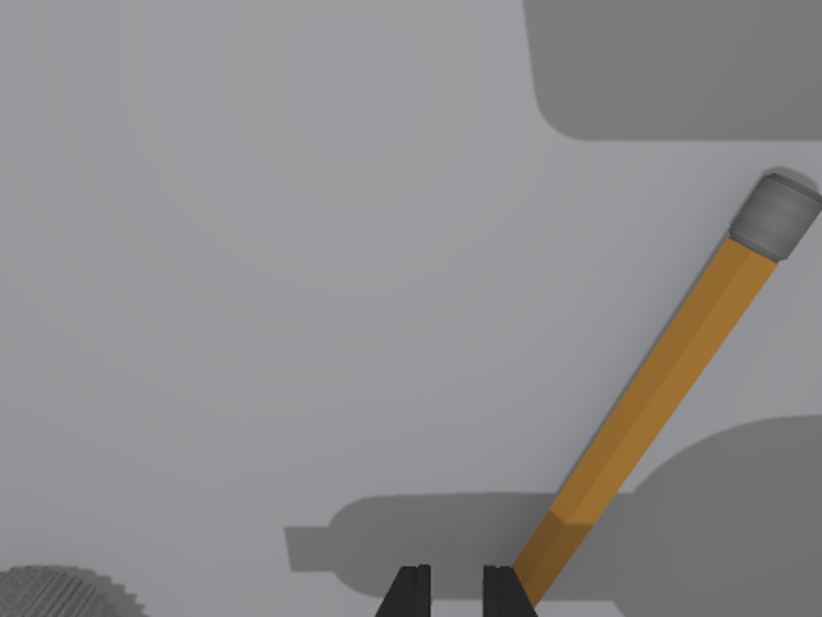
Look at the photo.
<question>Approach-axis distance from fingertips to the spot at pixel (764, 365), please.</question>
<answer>The forward offset of the spot at pixel (764, 365) from the gripper's fingertips along the gripper's pointing direction is 0.8 cm.</answer>
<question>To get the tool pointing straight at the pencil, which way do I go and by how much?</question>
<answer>In its own frame, the gripper should go toward the pencil by 3.3 cm to the right and 4.4 cm up.</answer>
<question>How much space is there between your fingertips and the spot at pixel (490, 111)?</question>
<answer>The spot at pixel (490, 111) is located 8.1 cm from the end effector's fingertips.</answer>
